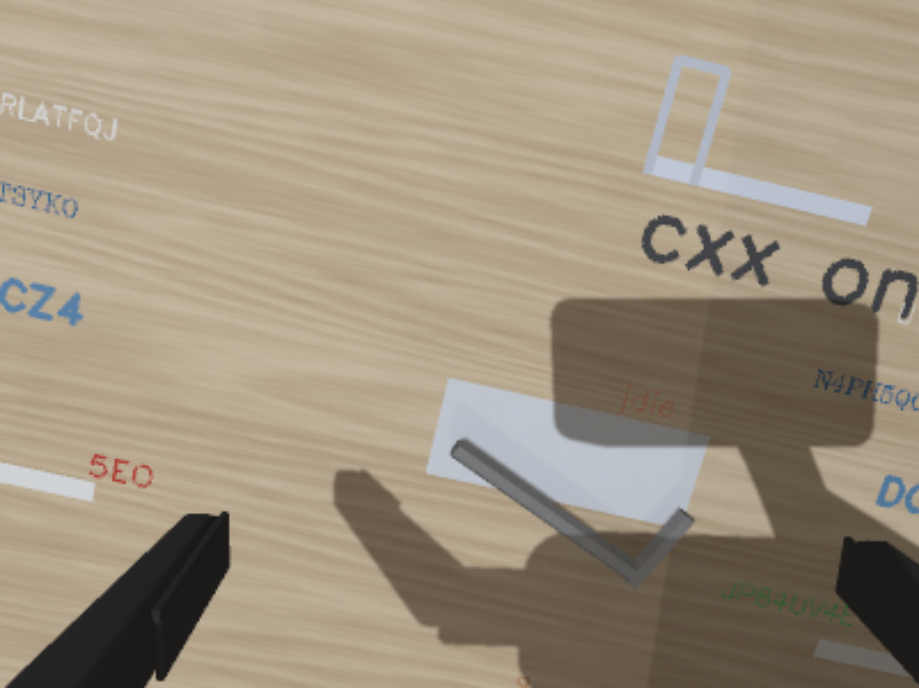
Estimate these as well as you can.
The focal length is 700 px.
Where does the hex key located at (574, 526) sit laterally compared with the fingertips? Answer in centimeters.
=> 1.6 cm right.
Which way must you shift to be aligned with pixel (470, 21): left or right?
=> Left.
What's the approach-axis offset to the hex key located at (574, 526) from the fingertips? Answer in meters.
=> 0.048 m.
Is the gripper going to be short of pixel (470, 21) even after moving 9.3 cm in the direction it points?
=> No.
